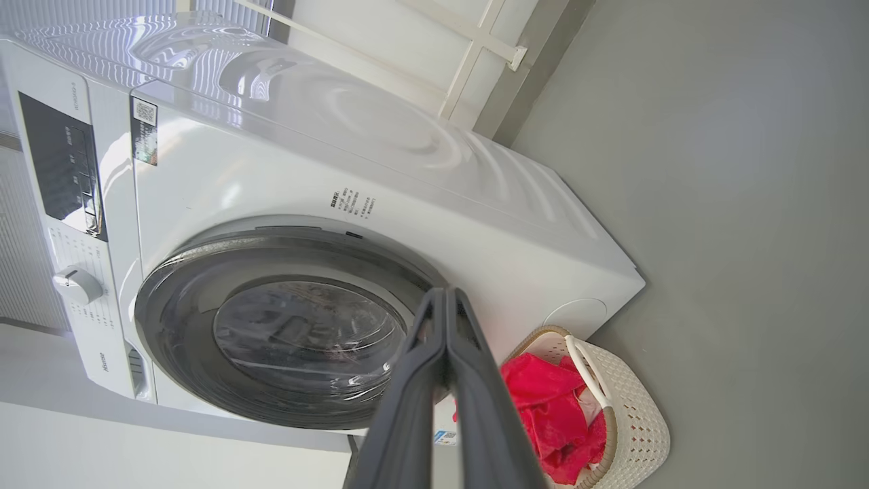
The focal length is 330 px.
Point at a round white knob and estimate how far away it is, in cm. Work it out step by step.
Position in the image: (76, 284)
Edges: (67, 266), (87, 304)
Size in pixels = √((87 − 67)² + (304 − 266)²) = 43 px
Real size ≈ 5.5 cm
Depth = focal length × real size ÷ size in pixels = 330 × 5.5 ÷ 43 = 42.2 cm
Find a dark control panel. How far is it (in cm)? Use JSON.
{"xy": [65, 170], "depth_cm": 34.4}
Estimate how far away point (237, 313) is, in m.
0.49
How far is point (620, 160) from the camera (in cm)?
66.8
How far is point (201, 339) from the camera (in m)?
0.49
